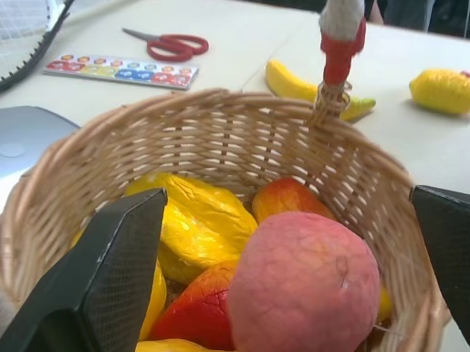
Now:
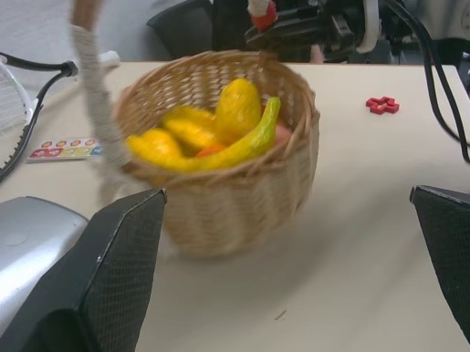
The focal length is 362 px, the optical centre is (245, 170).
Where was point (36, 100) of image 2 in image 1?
[62, 6]
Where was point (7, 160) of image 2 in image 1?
[20, 65]
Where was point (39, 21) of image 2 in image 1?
out of view
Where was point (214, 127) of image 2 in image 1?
moved
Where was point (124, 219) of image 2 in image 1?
on the gripper
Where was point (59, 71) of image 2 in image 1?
out of view
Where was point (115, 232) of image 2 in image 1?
on the gripper
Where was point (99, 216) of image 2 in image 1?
on the gripper
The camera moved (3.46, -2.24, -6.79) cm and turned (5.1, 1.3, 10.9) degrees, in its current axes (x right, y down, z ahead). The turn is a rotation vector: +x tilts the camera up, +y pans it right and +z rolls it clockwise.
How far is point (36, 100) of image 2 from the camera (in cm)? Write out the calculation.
Same point in image 1: (62, 6)
Lens distortion: small
Corrected for the turn = (62, 6) rotated by (-5.1, -1.3, -10.9) degrees = (33, 78)
Disparity in y = 78 − 100 = -22 px
Pixels from centre = 78 − 170 = -92 px
Depth = (focal length × move down − pixels from centre × move ahead) / disparity = (362 × (-2.24) − (-92) × (-6.79)) / (-22) = (-810.88 − 624.68) / (-22) = -1435.56 / (-22) = 65.3 cm
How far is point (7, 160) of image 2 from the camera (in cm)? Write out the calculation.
Same point in image 1: (20, 65)
Lens distortion: small
Corrected for the turn = (20, 65) rotated by (-5.1, -1.3, -10.9) degrees = (-1, 142)
Disparity in y = 142 − 160 = -18 px
Pixels from centre = 142 − 170 = -28 px
Depth = (focal length × move down − pixels from centre × move ahead) / disparity = (362 × (-2.24) − (-28) × (-6.79)) / (-18) = (-810.88 − 190.12) / (-18) = -1001 / (-18) = 55.6 cm
